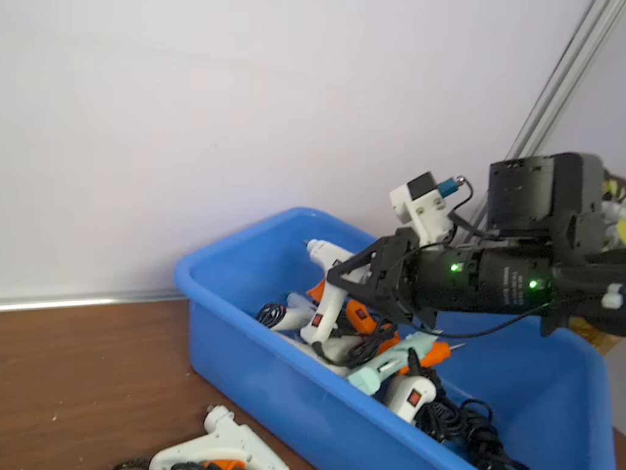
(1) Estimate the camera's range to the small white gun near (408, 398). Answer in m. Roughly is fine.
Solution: 0.41
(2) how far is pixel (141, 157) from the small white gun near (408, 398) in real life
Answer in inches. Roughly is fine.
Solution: 15
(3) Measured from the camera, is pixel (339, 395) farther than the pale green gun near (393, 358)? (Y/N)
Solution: N.
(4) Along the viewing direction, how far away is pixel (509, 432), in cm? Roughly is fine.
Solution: 52
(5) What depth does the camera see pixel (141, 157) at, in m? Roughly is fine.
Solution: 0.47
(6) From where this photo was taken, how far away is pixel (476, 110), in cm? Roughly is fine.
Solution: 72
